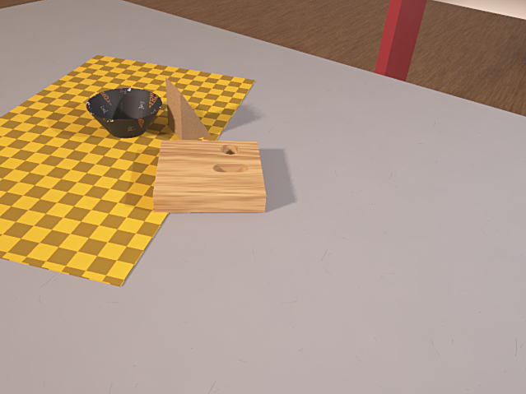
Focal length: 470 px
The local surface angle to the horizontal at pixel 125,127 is 59 degrees.
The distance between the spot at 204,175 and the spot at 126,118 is 8.0 in.
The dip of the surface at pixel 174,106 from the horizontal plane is 90 degrees.
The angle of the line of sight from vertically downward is 53 degrees.
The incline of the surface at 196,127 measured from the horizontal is 90 degrees.
